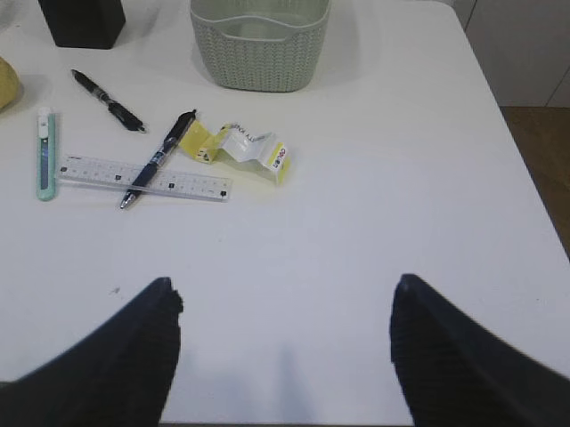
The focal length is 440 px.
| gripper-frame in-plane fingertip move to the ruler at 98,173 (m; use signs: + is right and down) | [-0.169, 0.079] |
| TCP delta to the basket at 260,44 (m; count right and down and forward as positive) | [-0.016, -0.028, 0.389] |
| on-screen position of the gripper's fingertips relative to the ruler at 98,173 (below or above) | below |
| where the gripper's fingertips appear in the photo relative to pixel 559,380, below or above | above |
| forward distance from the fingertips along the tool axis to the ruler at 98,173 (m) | 0.295 |
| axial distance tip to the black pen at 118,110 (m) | 0.387 |
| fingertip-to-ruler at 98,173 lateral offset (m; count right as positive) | -0.169 |
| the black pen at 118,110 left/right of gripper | left |
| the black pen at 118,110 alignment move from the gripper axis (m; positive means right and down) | [-0.174, 0.041] |
